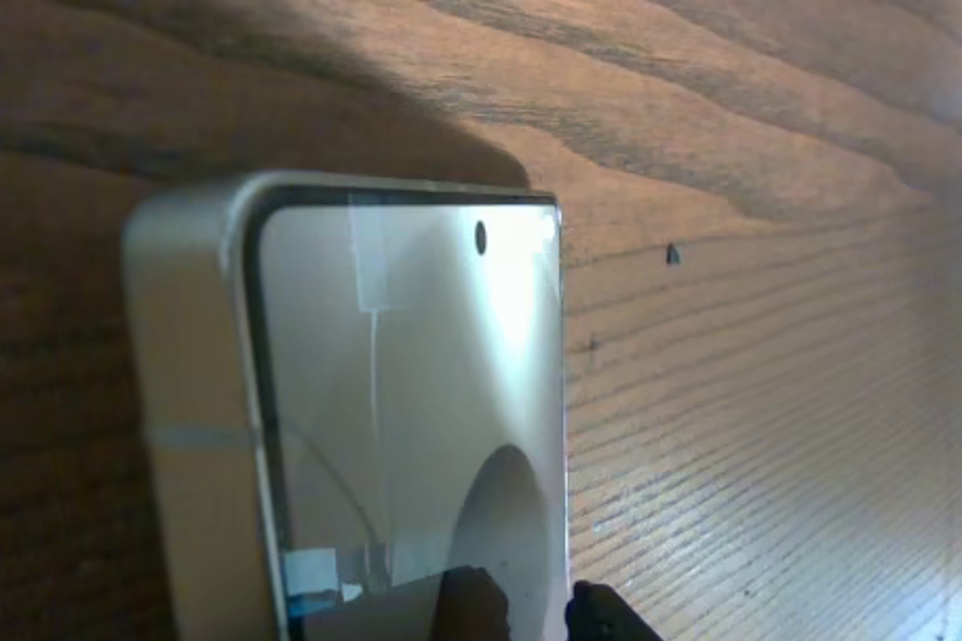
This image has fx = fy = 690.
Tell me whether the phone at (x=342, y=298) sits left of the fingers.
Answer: yes
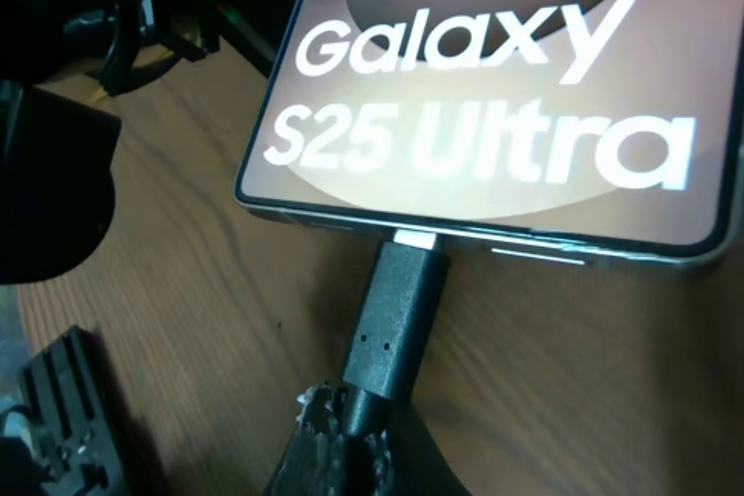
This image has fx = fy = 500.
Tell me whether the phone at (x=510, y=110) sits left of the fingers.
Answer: no
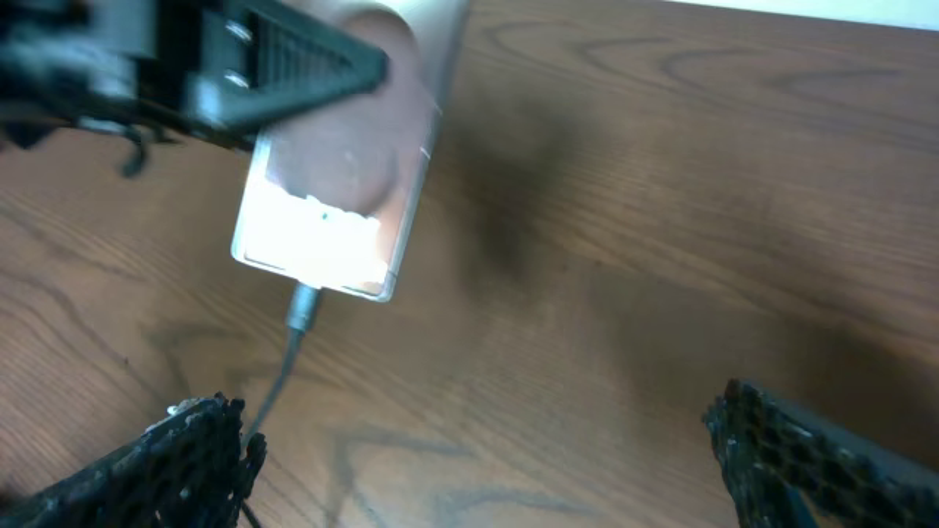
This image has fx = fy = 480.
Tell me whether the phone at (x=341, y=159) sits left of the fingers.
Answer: yes
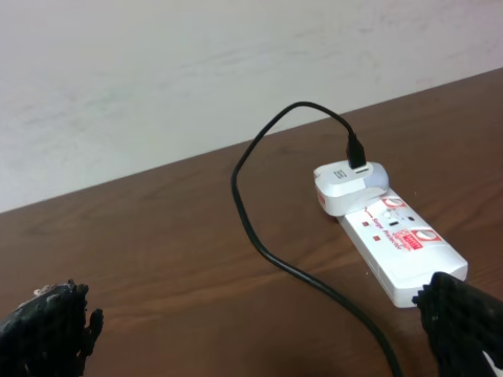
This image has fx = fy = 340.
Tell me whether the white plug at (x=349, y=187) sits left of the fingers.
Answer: no
